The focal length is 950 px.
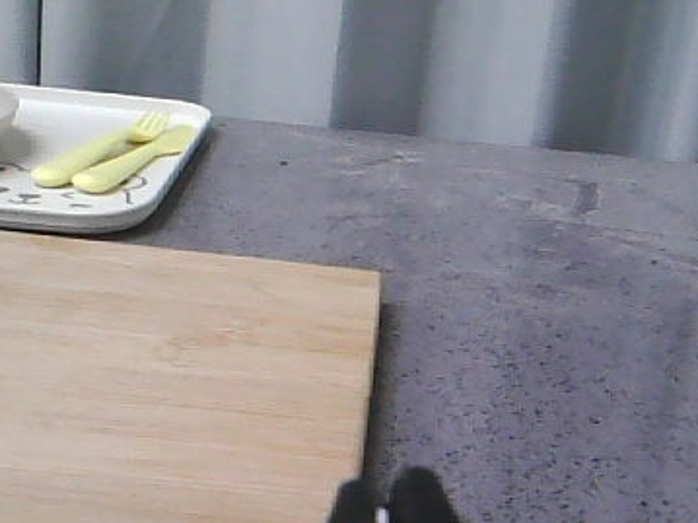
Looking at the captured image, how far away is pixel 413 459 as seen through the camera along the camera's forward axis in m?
0.31

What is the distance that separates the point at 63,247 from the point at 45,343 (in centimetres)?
9.3

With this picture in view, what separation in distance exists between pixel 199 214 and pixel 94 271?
13.6cm

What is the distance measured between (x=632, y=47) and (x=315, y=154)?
0.28 m

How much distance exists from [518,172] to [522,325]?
26.0 cm

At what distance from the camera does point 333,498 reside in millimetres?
256

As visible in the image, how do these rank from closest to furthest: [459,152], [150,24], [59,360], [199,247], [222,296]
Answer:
1. [59,360]
2. [222,296]
3. [199,247]
4. [459,152]
5. [150,24]

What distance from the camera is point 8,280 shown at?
37.9cm

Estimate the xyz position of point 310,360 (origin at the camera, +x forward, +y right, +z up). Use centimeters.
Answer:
(33.1, -1.4, -3.5)

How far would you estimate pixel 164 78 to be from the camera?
2.557 feet

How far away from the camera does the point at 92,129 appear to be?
2.138 feet

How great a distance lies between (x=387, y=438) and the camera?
0.32 metres

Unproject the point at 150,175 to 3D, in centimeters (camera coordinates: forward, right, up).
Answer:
(56.8, -11.6, 5.0)

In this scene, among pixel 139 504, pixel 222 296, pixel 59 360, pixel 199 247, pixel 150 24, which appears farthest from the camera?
pixel 150 24

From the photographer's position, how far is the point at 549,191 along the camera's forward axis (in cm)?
61.5

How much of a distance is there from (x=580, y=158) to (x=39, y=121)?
15.11 inches

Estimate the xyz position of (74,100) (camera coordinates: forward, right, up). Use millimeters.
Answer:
(705, -198, 116)

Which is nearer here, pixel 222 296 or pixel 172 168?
pixel 222 296

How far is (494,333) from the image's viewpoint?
0.41m

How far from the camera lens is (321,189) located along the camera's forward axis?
0.58 metres

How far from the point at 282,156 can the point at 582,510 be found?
40.6 centimetres

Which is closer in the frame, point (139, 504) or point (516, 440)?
point (139, 504)

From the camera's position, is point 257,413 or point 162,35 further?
point 162,35
